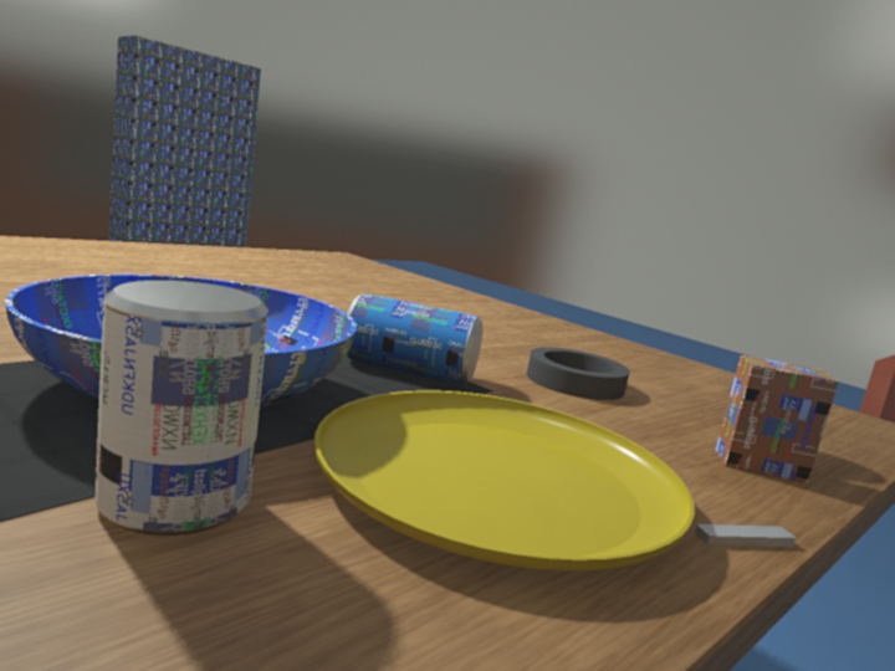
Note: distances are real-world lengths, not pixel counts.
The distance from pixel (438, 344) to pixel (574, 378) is 14.6 centimeters.
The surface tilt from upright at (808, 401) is 0 deg.
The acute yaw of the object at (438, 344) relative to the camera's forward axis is 78 deg.
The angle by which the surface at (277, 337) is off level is 44 deg.
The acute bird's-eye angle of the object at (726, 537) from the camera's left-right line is 13 deg.
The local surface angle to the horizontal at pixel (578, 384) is 90 deg.
